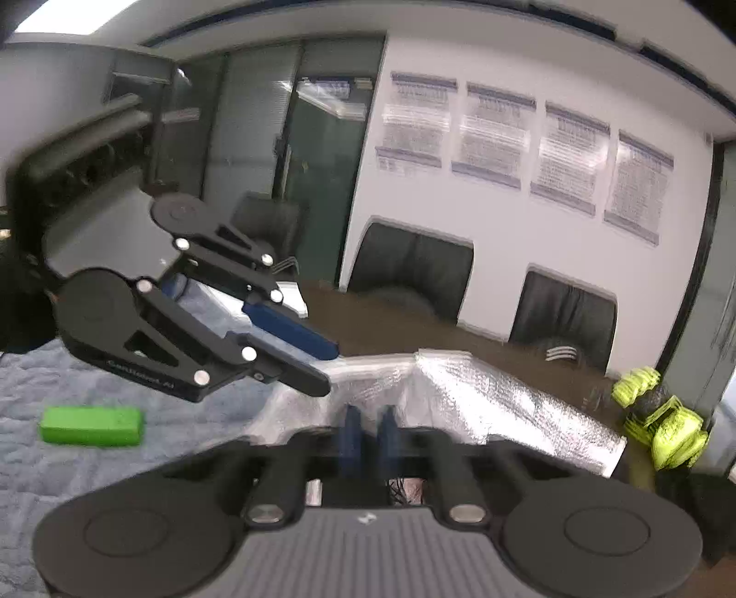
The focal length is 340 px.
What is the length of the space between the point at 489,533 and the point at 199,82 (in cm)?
481.8

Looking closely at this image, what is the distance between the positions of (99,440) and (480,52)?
341.3 cm

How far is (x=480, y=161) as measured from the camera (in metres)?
2.48

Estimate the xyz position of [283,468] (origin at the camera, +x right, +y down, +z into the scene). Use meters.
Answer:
(-0.018, 0.031, 0.071)

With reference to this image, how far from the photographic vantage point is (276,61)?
2851 mm

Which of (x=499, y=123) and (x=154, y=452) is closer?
(x=154, y=452)

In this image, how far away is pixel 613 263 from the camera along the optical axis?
2.25m

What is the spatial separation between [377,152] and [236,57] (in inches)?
95.70

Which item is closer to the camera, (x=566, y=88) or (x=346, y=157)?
(x=566, y=88)

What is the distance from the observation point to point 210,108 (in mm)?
3165

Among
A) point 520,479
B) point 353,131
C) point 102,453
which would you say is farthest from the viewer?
point 353,131

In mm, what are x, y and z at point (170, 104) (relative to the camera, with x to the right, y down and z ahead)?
(-2503, -2912, 3135)

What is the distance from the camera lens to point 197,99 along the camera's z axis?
10.225 feet

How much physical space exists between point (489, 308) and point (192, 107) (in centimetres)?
410.1

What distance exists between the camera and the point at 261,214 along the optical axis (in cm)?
187.3

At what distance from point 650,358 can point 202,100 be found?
5.56 metres

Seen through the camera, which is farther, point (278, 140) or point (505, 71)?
point (278, 140)

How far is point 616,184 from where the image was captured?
2.05m

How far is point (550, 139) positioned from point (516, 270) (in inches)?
46.80

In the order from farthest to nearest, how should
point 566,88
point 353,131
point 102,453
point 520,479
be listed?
point 353,131 > point 566,88 > point 102,453 > point 520,479

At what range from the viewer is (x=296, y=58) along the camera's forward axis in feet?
9.11

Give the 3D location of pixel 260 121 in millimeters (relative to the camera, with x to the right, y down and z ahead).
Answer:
(-1167, -2345, 3169)

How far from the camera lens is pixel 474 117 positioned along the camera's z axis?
93.51 inches
